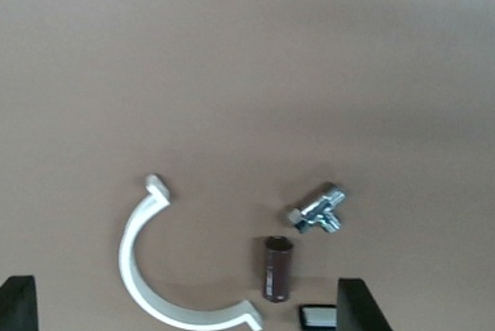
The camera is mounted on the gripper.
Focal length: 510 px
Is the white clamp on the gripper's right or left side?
Right, as far as I can tell.
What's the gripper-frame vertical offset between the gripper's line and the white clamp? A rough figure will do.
Estimate: 18 cm down.
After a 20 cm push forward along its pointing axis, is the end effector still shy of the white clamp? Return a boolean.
True
